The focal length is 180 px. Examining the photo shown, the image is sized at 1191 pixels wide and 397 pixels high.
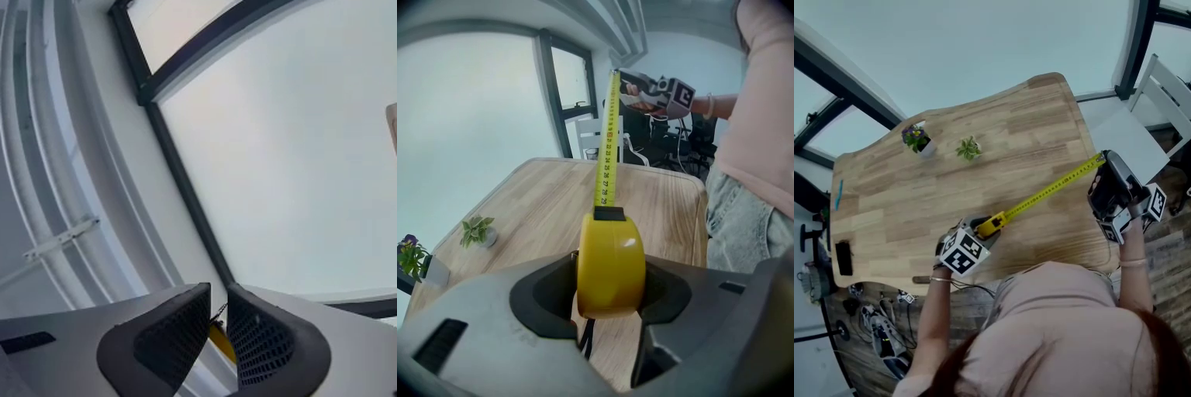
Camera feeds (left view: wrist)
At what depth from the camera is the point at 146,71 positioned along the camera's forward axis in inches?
39.36

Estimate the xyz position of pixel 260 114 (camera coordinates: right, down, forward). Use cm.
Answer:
(29.1, -40.3, 78.5)

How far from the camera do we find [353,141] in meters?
0.584

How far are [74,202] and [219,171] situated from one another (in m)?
0.815

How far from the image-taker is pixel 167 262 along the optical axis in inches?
41.23

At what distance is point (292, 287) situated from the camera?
101.2cm

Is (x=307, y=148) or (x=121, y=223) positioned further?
(x=121, y=223)

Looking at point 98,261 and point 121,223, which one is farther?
point 121,223

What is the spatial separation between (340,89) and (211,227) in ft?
3.460

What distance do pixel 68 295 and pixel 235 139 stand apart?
3.778 ft

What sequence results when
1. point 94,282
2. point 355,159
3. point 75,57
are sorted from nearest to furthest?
point 355,159 → point 94,282 → point 75,57

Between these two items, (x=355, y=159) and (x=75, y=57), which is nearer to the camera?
(x=355, y=159)

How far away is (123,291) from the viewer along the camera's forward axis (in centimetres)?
94.1

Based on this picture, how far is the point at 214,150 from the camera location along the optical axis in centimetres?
100.1

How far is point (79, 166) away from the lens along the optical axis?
0.947m

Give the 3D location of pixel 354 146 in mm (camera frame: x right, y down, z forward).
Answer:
(659, -222, 589)

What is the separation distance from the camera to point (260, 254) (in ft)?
3.484

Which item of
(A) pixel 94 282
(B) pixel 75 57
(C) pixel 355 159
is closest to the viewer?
(C) pixel 355 159

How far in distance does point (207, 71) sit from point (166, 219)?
86.0cm

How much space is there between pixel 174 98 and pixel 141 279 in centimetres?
114.1

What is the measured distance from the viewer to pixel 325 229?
781mm

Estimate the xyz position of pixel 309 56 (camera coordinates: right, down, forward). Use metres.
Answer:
(0.457, -0.614, 0.563)

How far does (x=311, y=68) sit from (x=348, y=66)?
0.160 m
